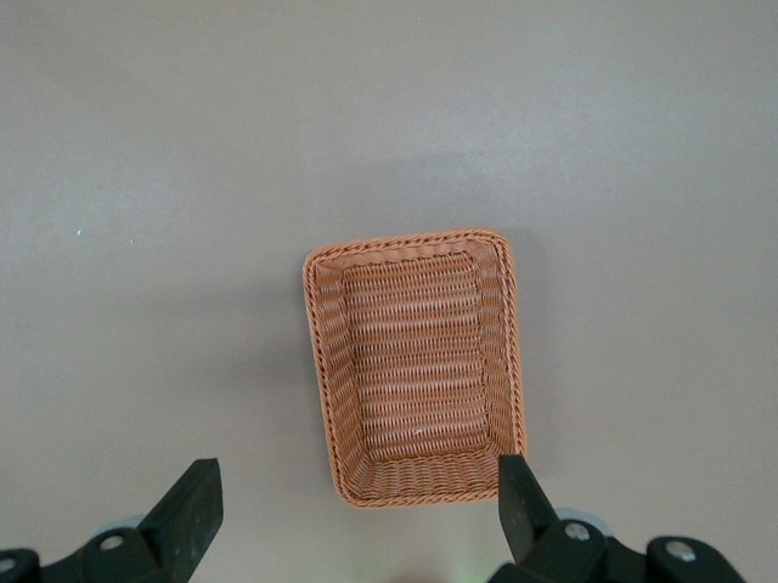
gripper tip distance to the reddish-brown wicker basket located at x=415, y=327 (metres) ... 0.45
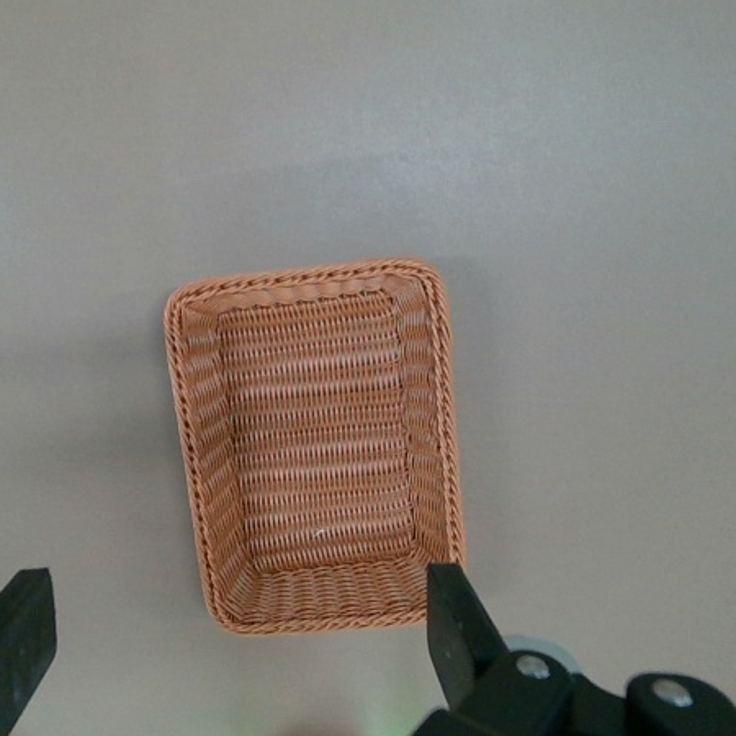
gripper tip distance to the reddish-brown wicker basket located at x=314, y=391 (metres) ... 0.45
